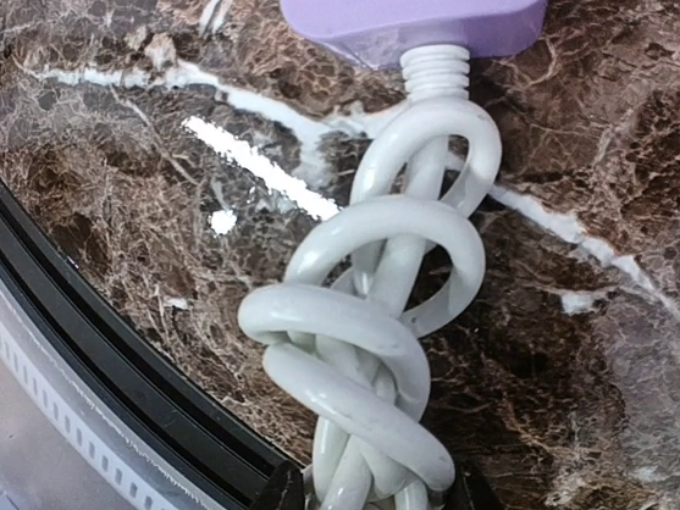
Operator: how far do I still have to push forward to be even with the purple power strip near x=366, y=17
(a) 1.1 centimetres
(b) 2.2 centimetres
Robot: (a) 1.1 centimetres
Operator: Aligning with the purple power strip near x=366, y=17. Lateral correction? Vertical correction?
(a) 0.2 centimetres to the left, 9.8 centimetres up
(b) 0.2 centimetres to the left, 9.8 centimetres down
Robot: (a) 0.2 centimetres to the left, 9.8 centimetres up
